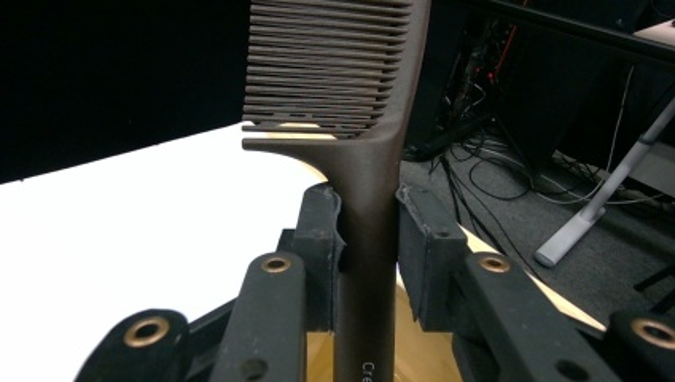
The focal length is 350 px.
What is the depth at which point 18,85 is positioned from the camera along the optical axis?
346 mm

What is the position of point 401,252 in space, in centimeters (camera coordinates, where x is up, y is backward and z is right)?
(-1.7, -9.5, 1.8)

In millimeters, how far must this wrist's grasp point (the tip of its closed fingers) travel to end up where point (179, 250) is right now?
229

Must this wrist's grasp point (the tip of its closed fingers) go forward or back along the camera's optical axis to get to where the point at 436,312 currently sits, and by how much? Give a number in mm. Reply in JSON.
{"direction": "back", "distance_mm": 32}

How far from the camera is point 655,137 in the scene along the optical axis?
1114 millimetres

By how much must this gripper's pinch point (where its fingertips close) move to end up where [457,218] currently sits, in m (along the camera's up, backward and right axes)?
(-0.099, -1.248, 0.470)

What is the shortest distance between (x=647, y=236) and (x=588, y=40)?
111.8cm

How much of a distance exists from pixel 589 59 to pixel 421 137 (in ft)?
2.249

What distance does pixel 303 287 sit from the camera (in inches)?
2.57

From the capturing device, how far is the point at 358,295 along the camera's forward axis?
0.100m

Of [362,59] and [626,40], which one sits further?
[626,40]

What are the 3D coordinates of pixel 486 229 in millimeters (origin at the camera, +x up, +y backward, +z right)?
(-149, -1332, 581)

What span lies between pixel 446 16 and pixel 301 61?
1509 millimetres

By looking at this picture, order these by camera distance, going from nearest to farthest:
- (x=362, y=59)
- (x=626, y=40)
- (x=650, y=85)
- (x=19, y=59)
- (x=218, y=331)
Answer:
1. (x=218, y=331)
2. (x=362, y=59)
3. (x=19, y=59)
4. (x=626, y=40)
5. (x=650, y=85)

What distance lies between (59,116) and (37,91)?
3.0cm

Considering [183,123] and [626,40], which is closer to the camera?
[183,123]

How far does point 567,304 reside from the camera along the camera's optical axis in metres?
0.308

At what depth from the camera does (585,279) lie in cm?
118.8

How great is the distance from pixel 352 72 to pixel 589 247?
1569 millimetres

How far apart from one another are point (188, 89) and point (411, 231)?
1.435 feet

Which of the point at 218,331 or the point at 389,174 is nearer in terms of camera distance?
the point at 218,331

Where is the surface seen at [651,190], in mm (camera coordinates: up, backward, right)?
(6, -1414, 1302)

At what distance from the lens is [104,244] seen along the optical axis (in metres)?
0.284

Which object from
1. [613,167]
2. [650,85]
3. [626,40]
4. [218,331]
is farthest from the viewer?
[613,167]

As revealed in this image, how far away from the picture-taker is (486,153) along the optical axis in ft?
5.823

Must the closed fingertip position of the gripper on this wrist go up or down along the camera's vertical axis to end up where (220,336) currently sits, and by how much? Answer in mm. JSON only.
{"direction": "down", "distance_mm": 21}

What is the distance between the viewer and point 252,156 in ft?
1.318
